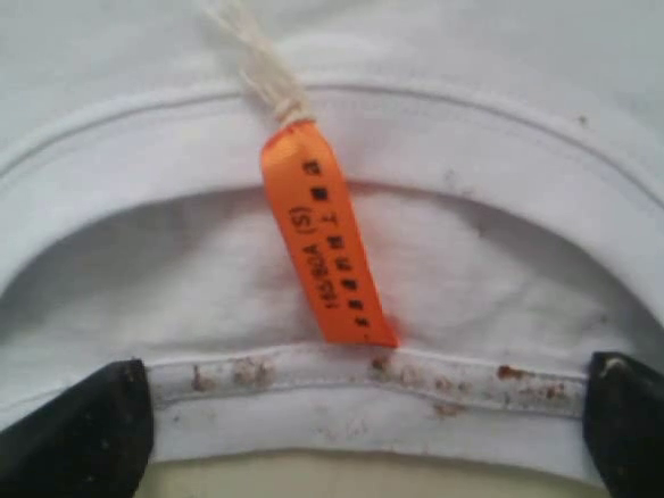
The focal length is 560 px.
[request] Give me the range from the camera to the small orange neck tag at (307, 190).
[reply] About 4.0 inches
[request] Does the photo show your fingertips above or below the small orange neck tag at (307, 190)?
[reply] Below
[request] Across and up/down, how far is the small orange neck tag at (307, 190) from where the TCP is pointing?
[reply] Left: 0.5 inches, then up: 1.8 inches
